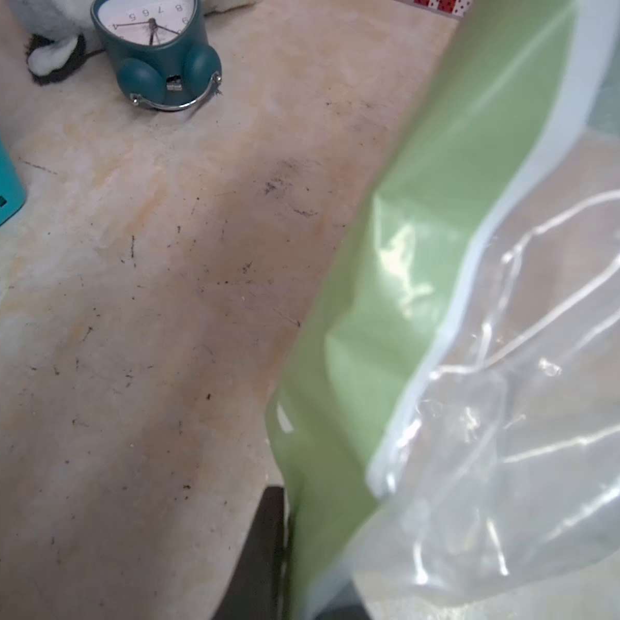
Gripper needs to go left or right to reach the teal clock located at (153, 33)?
Left.
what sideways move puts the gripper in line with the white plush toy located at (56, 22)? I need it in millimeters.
Left 196 millimeters.
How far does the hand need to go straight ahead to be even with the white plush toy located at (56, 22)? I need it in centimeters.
30.2 centimeters.
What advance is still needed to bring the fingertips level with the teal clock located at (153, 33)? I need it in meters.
0.274 meters.
